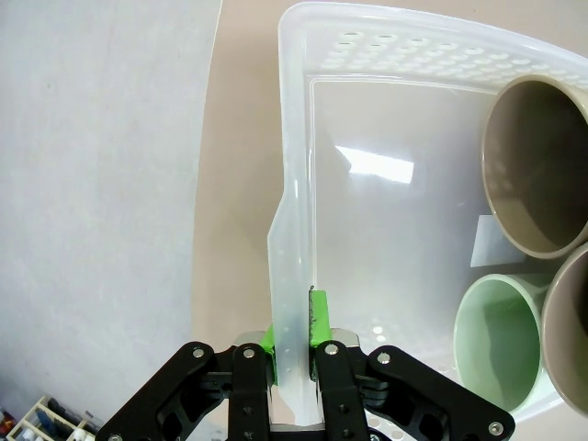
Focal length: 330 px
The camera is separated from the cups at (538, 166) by 16.7 centimeters.
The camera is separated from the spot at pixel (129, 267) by 142.1 centimeters.
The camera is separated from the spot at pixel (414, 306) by 23.3 centimeters.
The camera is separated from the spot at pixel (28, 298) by 168.0 centimeters.
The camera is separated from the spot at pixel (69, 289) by 155.5 centimeters.
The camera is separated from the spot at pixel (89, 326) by 162.0 centimeters.
